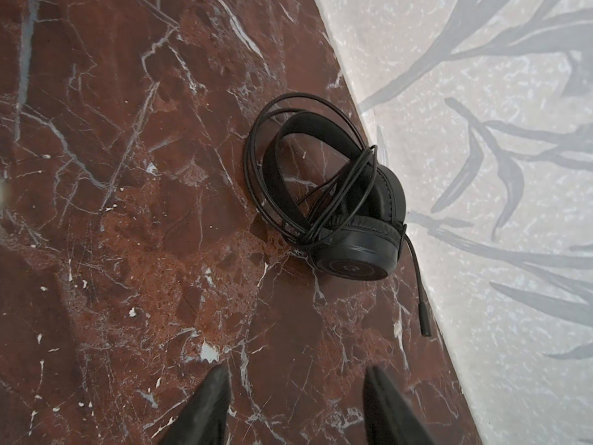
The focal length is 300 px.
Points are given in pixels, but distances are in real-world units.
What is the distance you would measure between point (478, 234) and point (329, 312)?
276 mm

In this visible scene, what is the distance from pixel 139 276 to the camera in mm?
267

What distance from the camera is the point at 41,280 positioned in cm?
22.6

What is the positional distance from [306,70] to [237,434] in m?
0.445

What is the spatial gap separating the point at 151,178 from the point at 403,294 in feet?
1.307

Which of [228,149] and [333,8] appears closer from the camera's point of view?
[228,149]

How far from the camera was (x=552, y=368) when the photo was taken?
466mm

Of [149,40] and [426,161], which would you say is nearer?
[149,40]

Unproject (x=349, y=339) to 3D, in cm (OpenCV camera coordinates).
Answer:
(6.8, 14.1, 40.0)

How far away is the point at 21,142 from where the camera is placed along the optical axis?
233 mm

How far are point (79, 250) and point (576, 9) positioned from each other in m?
0.559

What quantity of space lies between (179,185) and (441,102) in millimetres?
401

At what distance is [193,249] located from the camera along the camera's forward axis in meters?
0.300

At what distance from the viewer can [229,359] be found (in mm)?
301

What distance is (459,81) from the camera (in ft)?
1.432

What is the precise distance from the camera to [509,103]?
0.405 meters

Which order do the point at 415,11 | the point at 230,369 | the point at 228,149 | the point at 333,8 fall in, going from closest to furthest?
the point at 230,369, the point at 228,149, the point at 415,11, the point at 333,8

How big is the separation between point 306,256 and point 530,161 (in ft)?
1.066

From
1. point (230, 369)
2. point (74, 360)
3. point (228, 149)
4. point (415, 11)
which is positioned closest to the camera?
point (74, 360)

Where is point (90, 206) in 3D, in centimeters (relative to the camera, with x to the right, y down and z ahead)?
(-17.5, -1.3, 25.4)

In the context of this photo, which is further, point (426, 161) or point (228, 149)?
point (426, 161)

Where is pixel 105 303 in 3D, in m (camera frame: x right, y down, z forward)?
(-0.156, 0.061, 0.248)

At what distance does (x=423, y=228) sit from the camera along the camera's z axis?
0.541 meters
